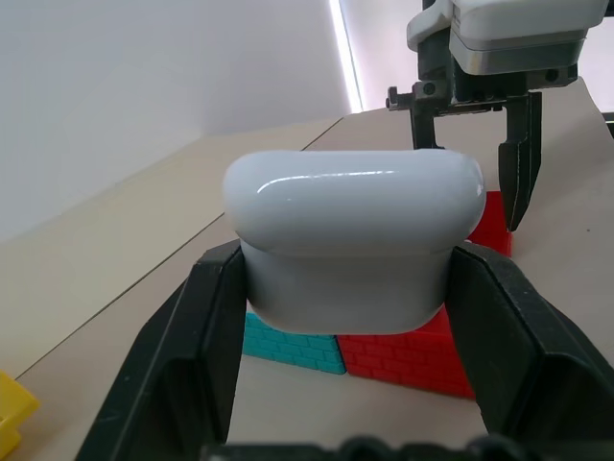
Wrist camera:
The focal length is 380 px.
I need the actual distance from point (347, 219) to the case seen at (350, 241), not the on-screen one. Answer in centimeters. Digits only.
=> 0.5
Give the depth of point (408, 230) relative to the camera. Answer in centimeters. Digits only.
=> 7.3
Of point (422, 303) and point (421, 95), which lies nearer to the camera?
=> point (422, 303)
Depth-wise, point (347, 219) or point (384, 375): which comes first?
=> point (347, 219)
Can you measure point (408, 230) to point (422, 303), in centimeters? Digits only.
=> 2.4
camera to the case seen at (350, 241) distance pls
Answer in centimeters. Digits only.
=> 7.5
